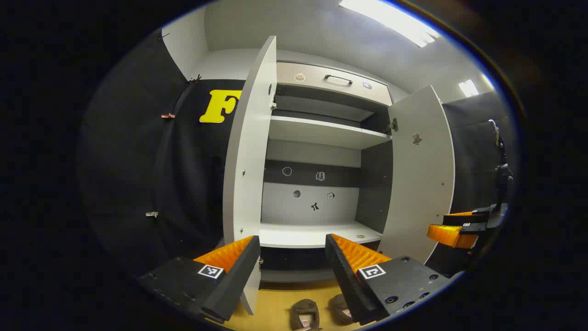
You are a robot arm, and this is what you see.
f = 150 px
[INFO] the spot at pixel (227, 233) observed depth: 154 mm
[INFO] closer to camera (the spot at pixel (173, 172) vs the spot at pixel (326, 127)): the spot at pixel (326, 127)
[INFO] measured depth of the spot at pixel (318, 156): 709 mm
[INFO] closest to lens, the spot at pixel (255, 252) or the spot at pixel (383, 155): the spot at pixel (255, 252)
